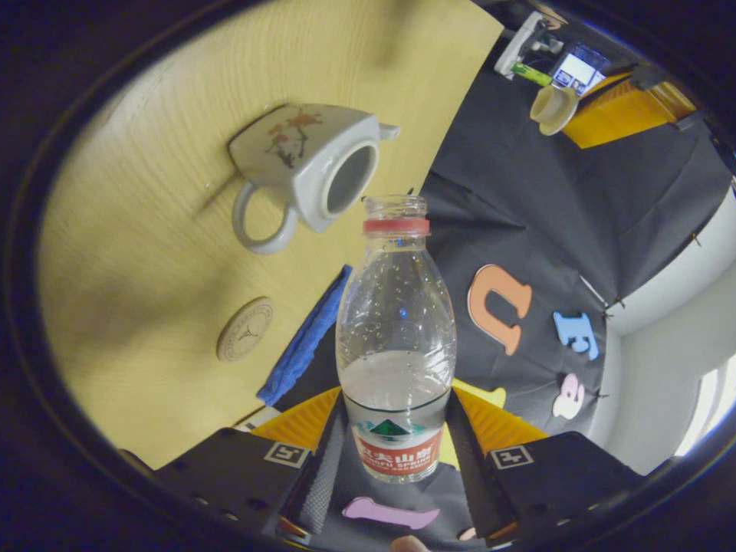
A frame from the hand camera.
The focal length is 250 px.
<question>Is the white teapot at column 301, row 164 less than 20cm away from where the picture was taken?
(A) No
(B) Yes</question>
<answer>(B)</answer>
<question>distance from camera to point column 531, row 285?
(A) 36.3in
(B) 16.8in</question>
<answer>(A)</answer>
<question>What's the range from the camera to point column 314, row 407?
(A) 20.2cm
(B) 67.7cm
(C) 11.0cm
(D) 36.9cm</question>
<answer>(C)</answer>
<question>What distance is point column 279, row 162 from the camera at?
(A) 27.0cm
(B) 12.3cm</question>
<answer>(B)</answer>
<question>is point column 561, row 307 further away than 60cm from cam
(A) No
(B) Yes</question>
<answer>(B)</answer>
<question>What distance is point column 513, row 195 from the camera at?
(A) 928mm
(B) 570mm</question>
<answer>(A)</answer>
